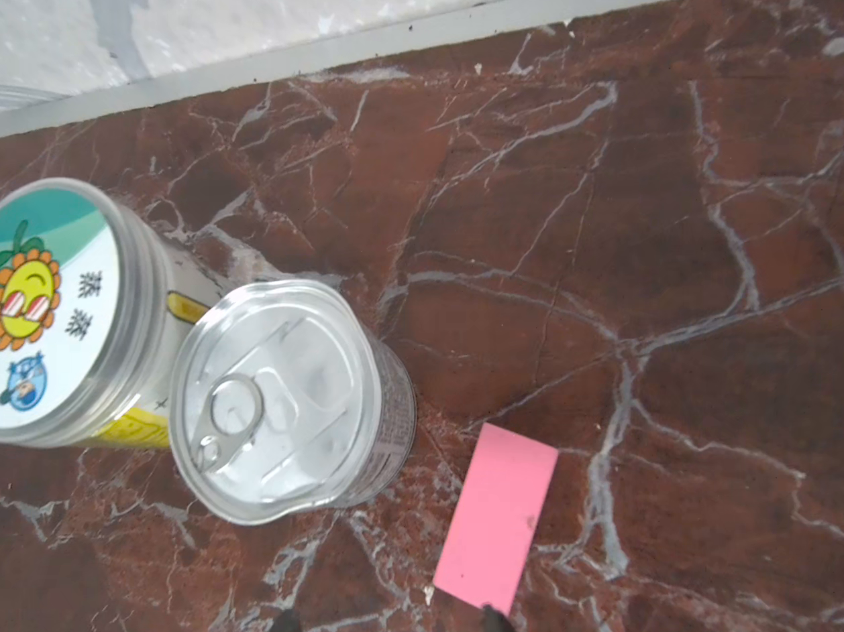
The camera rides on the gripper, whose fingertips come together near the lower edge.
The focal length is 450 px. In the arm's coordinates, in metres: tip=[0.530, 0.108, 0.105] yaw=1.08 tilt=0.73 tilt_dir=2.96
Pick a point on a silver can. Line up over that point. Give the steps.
Silver can: pixel (277, 397)
Going straight down, the gripper lands at: (445, 563)
Error right in the image ≈ -0.046 m
Error up in the image ≈ 0.052 m
Image right, in the arm's axes = (cos(yaw), sin(yaw)) = (cos(1.08), sin(1.08)) = (0.471, 0.882)
Image up, in the arm's axes = (-sin(yaw), cos(yaw)) = (-0.882, 0.471)
Move = error right · image right + error up · image up = -0.046 · (0.471, 0.882) + 0.052 · (-0.882, 0.471) = (-0.068, -0.016) m
New position = tip + move = (0.530, 0.108) + (-0.068, -0.016) = (0.462, 0.092) m
Distance to move = √((-0.068)² + (-0.016)²) = 0.070 m
Lined up before moving (within 0.02 m)? 0.070 ≥ 0.02, so no
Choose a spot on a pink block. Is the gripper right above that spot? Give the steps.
Pink block: pixel (495, 516)
Going straight down, the gripper lands at: (445, 563)
Error right in the image ≈ 0.018 m
Error up in the image ≈ 0.017 m
Image right, in the arm's axes = (cos(yaw), sin(yaw)) = (cos(1.08), sin(1.08)) = (0.471, 0.882)
Image up, in the arm's axes = (-sin(yaw), cos(yaw)) = (-0.882, 0.471)
Move = error right · image right + error up · image up = 0.018 · (0.471, 0.882) + 0.017 · (-0.882, 0.471) = (-0.007, 0.024) m
New position = tip + move = (0.530, 0.108) + (-0.007, 0.024) = (0.523, 0.132) m
Distance to move = √((-0.007)² + 0.024²) = 0.025 m
Lined up (within 0.02 m)? 0.025 ≥ 0.02, so no
